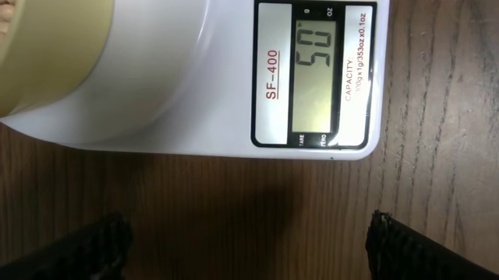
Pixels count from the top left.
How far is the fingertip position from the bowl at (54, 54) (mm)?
about 89 mm
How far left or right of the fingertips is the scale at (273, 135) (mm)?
right 11 mm
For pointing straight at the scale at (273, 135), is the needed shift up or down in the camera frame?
up
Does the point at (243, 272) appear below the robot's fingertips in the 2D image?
yes
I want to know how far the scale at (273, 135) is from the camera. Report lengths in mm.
about 121 mm
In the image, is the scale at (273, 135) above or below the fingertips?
above
